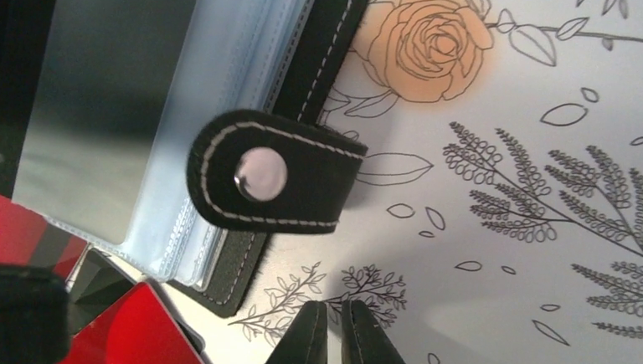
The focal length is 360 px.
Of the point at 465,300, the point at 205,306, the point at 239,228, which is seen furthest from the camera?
the point at 205,306

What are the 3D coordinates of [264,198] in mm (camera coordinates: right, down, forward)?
(-10, 3, 66)

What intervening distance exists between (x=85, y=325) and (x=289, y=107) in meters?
0.110

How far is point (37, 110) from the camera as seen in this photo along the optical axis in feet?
0.344

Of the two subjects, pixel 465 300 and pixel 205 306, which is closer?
pixel 465 300

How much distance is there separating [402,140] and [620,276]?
0.057 m

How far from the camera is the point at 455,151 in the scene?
86 millimetres

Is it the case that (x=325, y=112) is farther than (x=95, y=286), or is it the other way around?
(x=95, y=286)

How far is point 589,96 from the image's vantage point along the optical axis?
7.6 cm

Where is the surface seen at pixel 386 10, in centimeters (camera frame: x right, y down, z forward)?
(1.6, -4.2, 8.8)

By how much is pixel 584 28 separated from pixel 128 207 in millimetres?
121

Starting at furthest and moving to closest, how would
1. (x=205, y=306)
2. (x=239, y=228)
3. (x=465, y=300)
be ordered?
(x=205, y=306), (x=465, y=300), (x=239, y=228)

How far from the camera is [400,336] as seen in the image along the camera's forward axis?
9.4 cm

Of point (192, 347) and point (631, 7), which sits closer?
point (631, 7)

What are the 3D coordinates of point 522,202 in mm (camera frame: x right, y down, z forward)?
(47, 5, 82)

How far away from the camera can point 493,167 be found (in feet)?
0.273

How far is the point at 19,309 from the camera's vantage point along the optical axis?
48mm

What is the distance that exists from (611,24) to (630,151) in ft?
0.088

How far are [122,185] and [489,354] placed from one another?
107 millimetres

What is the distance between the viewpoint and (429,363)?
0.092 m

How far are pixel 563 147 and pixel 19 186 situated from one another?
150mm

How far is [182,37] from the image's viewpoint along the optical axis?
0.296 ft

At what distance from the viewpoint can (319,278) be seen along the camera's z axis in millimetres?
100
